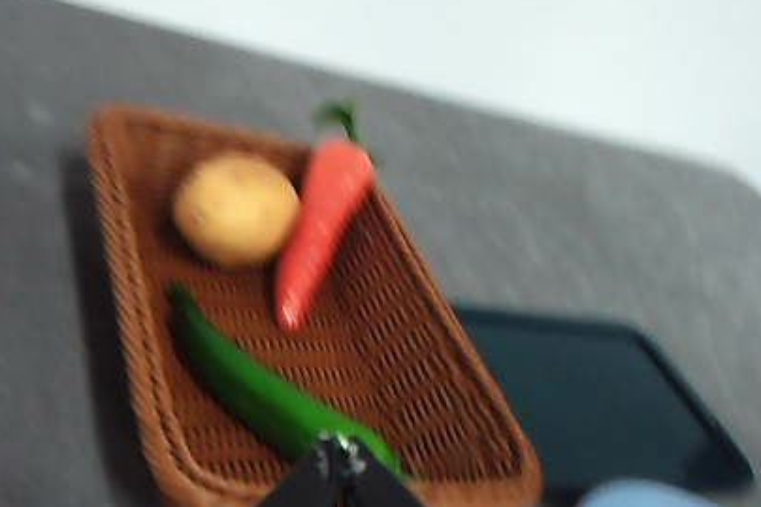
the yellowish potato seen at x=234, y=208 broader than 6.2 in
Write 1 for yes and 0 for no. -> 0
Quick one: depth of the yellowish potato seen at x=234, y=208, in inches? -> around 18.6 in
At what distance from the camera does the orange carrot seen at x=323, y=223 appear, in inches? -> around 20.3 in
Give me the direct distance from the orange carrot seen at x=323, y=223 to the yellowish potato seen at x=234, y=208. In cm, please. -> around 6.6 cm
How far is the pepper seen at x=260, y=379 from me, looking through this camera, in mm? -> around 412 mm
